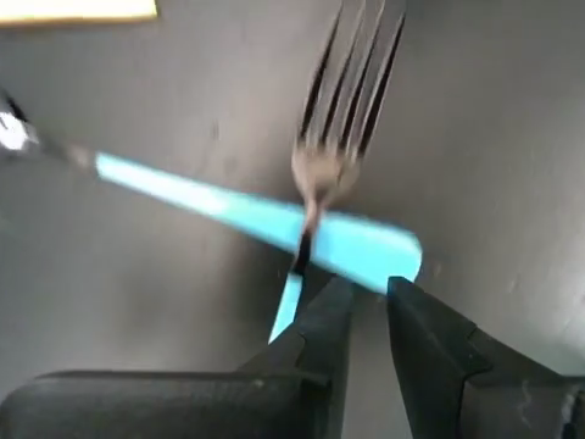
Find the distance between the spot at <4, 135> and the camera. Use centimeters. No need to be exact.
about 11 centimeters
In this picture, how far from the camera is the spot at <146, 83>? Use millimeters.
about 116 millimeters
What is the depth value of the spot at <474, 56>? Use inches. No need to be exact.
about 5 inches
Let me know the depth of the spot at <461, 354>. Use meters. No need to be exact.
about 0.06 meters
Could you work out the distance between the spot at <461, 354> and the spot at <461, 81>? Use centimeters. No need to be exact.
about 9 centimeters
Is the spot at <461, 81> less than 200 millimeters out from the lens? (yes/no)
yes
